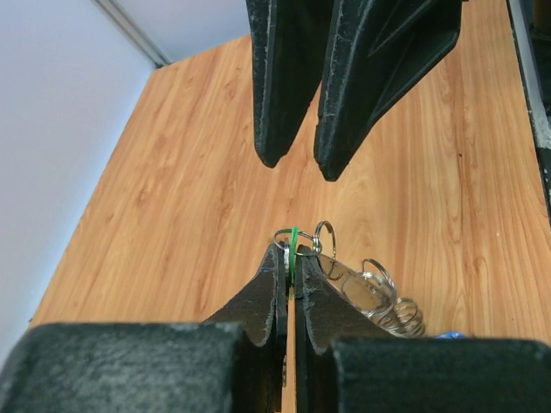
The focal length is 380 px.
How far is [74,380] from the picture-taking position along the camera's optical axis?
0.031 m

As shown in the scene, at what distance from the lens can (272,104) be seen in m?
0.129

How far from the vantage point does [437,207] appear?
36.2 cm

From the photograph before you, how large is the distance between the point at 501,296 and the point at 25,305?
2.249ft

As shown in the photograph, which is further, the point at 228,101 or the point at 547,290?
the point at 228,101

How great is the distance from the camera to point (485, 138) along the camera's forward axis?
0.374m

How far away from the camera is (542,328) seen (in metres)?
0.270

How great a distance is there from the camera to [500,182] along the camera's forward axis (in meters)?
0.343

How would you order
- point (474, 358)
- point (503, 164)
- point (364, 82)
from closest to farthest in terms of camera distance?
1. point (474, 358)
2. point (364, 82)
3. point (503, 164)

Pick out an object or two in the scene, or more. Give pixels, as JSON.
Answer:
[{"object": "silvery rings", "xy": [378, 294]}]

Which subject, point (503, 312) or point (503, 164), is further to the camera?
point (503, 164)

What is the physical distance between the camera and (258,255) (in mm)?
446

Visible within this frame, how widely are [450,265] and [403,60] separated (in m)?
0.243

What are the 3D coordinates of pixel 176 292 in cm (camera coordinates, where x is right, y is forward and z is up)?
(-12.4, 48.1, -10.9)

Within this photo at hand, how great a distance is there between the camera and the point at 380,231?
1.247 ft

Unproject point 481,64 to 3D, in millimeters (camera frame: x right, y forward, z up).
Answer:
(239, 425, 165)

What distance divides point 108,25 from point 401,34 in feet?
2.884

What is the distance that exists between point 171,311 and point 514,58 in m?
0.496
